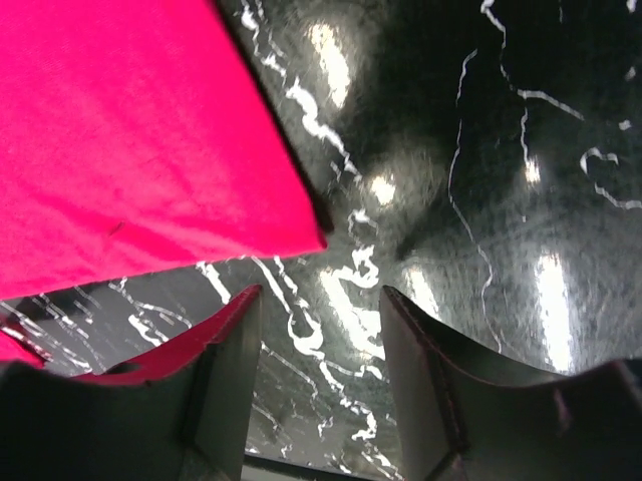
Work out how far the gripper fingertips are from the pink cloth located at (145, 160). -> Around 8.8 cm
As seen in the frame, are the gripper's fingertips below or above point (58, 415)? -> Above
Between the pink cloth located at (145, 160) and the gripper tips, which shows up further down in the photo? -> The gripper tips
